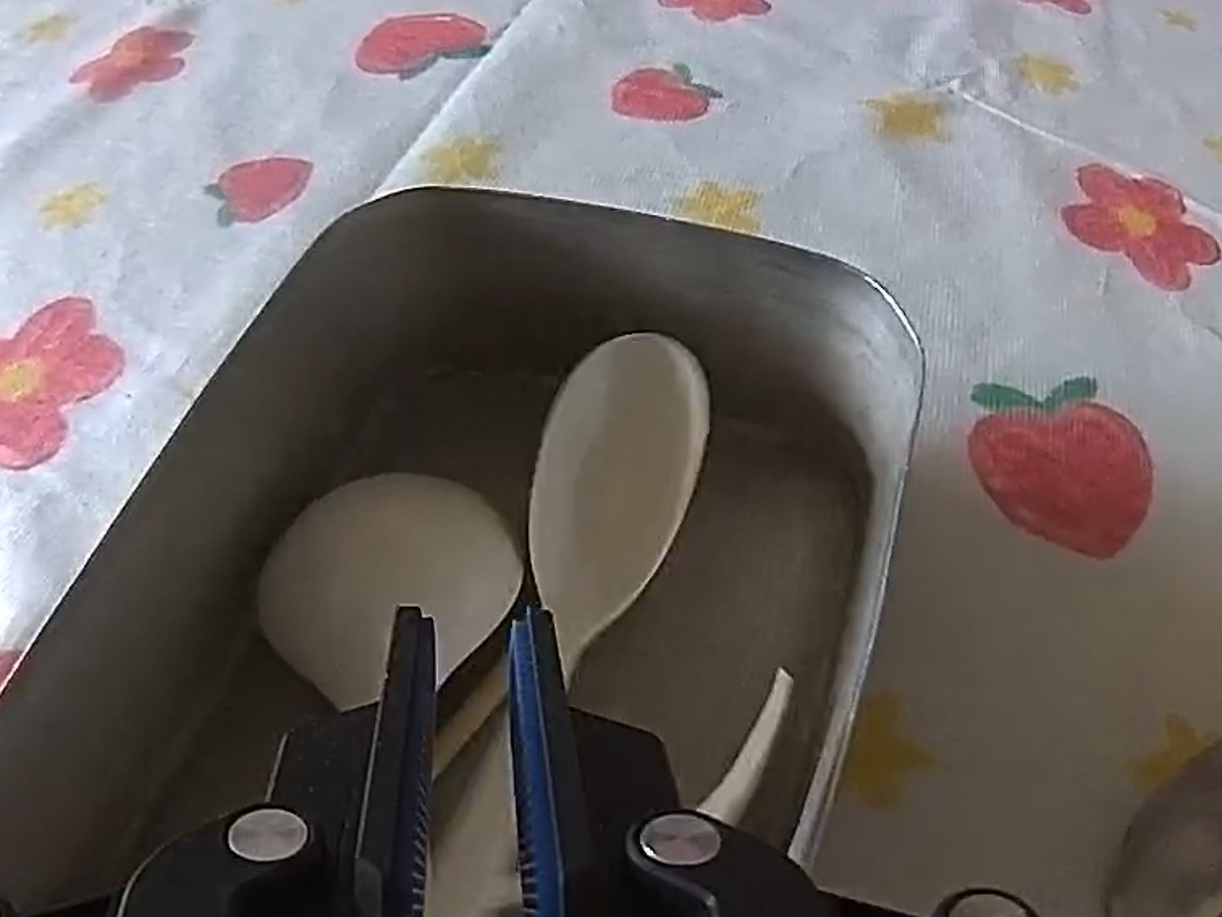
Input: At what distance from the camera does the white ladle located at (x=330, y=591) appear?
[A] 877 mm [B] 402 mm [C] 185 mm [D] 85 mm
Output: C
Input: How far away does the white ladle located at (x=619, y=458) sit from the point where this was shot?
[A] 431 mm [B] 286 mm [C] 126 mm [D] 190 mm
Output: D
